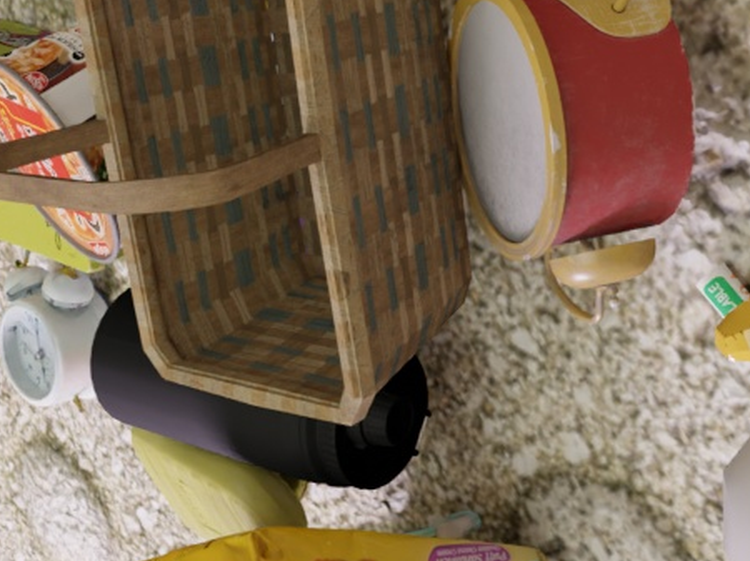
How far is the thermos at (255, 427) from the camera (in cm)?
82.7
